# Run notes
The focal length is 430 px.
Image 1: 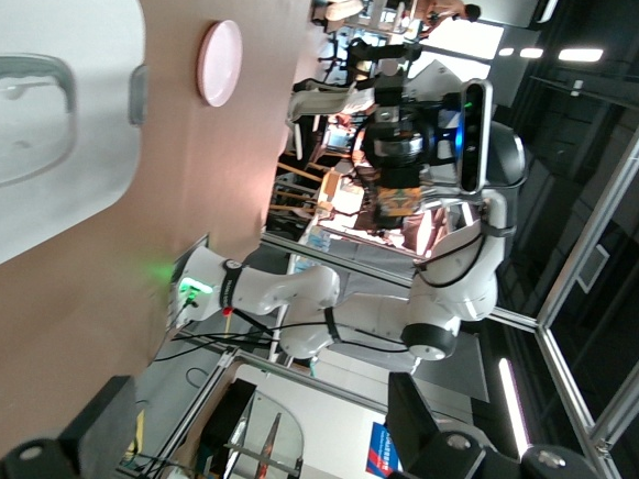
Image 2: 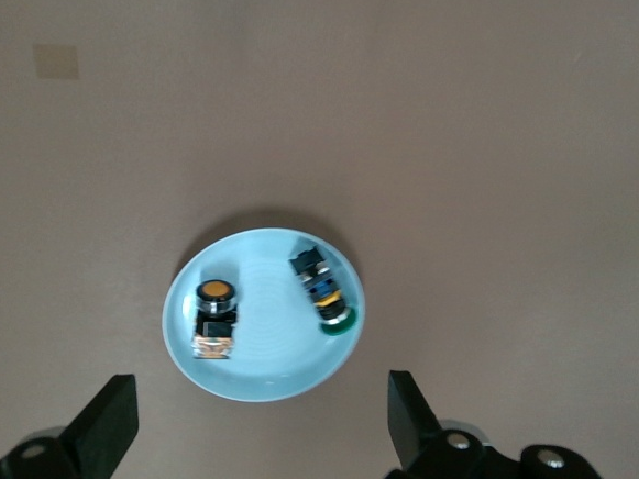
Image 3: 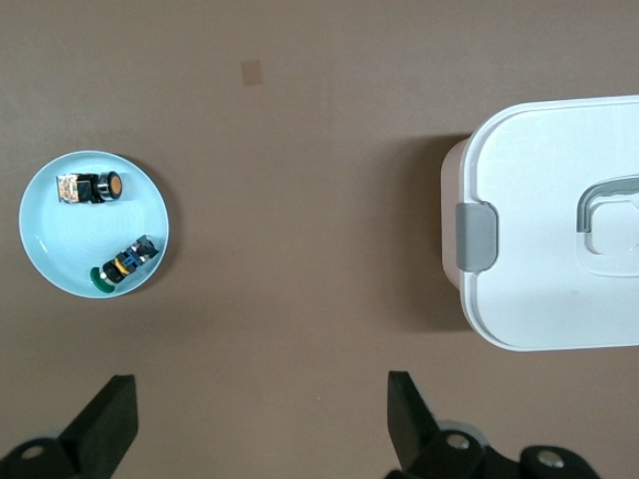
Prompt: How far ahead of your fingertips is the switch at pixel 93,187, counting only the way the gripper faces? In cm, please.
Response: 35.1 centimetres

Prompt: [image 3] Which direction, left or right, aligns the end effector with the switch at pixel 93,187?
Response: Left

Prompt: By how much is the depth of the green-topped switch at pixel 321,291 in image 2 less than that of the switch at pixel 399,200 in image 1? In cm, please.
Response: 12.4 centimetres

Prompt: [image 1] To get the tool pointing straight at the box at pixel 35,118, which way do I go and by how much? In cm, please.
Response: Left by 20.0 centimetres; up by 12.9 centimetres

